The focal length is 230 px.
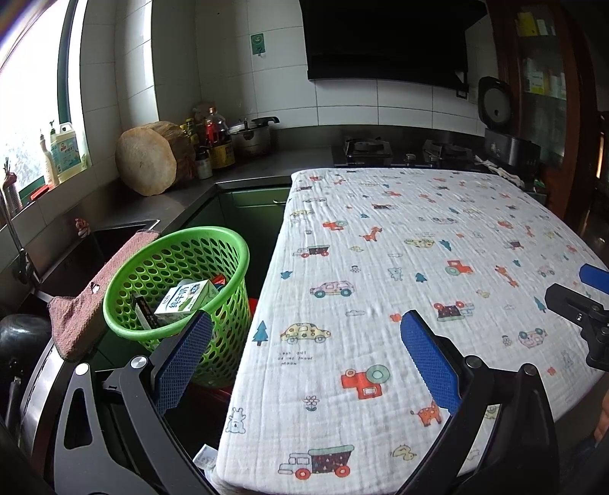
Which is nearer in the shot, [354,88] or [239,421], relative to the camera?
[239,421]

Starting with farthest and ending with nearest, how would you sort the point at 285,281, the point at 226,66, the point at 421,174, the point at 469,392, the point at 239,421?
the point at 226,66, the point at 421,174, the point at 285,281, the point at 239,421, the point at 469,392

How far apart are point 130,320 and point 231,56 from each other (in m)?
1.32

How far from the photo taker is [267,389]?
183mm

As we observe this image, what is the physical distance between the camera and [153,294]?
1.339 ft

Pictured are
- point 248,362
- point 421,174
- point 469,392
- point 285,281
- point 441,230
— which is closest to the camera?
point 469,392

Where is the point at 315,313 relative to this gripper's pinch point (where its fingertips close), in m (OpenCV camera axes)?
(0.010, 0.042, 0.128)

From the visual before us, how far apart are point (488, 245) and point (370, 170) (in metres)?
0.48

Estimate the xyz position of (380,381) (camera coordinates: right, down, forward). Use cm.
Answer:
(6.6, 12.3, 18.0)

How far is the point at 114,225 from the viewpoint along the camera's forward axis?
0.60 metres

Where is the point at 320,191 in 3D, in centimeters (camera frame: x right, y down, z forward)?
(3.5, -13.6, 57.6)

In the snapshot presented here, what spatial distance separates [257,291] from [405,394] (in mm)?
978

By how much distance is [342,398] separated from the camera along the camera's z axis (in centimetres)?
17.1

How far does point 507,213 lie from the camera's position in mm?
411

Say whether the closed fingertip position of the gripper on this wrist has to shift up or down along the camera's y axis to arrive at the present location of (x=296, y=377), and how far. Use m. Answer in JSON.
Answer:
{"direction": "down", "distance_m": 0.086}

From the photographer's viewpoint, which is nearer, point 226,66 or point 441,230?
point 441,230

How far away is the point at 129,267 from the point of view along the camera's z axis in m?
0.35

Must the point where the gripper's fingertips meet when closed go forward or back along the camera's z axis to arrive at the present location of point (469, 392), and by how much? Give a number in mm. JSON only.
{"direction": "back", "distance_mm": 82}

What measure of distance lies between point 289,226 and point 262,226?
48.6 centimetres

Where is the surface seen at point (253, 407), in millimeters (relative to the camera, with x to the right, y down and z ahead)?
(-47, 143, 167)

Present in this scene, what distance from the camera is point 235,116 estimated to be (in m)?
1.14

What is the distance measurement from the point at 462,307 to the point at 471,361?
21.7 cm

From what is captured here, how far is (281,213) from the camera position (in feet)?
2.84

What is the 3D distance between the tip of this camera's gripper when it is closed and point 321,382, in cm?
10.6

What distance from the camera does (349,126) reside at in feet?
3.72

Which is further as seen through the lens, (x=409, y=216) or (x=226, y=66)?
(x=226, y=66)
